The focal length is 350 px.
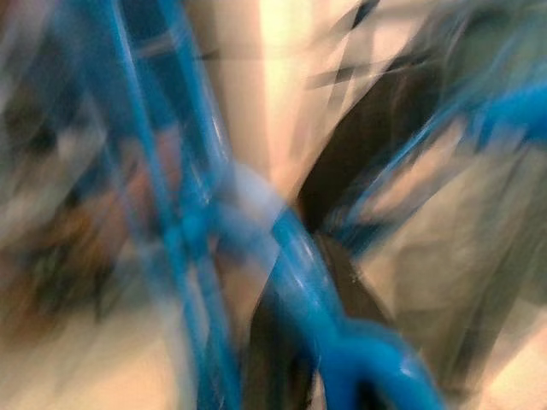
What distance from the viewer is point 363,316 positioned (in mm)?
63

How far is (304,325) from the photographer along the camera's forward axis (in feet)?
0.210

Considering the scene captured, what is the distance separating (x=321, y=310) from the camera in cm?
6.4

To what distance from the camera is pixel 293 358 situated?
0.206 feet

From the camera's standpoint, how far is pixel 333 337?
6.1 cm

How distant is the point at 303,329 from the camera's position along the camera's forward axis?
0.210 ft
